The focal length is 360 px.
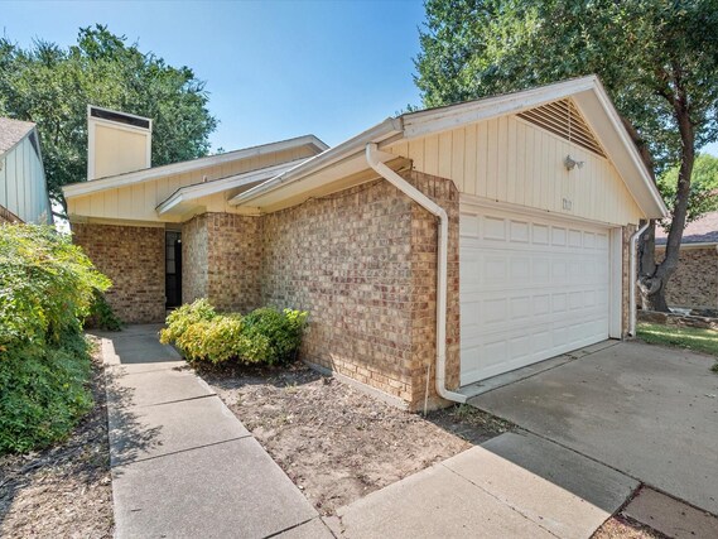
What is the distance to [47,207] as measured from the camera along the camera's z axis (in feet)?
44.6

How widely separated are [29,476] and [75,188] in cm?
642

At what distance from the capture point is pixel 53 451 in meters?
3.06

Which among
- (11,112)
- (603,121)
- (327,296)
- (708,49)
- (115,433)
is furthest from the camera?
(11,112)

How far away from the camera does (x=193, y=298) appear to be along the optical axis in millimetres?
7853

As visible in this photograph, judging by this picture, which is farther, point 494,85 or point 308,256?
point 494,85

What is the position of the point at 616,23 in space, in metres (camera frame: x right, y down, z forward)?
(6.00, -5.74, 8.29)

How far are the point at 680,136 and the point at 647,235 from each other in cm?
348

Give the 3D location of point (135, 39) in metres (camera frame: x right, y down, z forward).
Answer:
(-11.95, -12.29, 19.26)

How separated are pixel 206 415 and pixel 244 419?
0.44 meters

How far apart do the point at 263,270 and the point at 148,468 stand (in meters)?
4.64

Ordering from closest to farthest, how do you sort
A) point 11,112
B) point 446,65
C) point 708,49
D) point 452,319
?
point 452,319, point 708,49, point 446,65, point 11,112

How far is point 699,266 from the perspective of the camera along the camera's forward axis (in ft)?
54.5

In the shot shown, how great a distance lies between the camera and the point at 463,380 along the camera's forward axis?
15.6 feet

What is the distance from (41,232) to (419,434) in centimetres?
519

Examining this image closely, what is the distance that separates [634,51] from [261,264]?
1029 centimetres

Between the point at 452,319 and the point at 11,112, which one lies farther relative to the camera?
the point at 11,112

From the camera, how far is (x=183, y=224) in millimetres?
8922

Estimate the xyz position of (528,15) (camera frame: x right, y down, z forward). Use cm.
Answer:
(440, -659, 927)

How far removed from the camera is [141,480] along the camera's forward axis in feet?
8.73

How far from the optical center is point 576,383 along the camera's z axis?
16.4 ft

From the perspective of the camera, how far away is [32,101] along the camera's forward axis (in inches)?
625
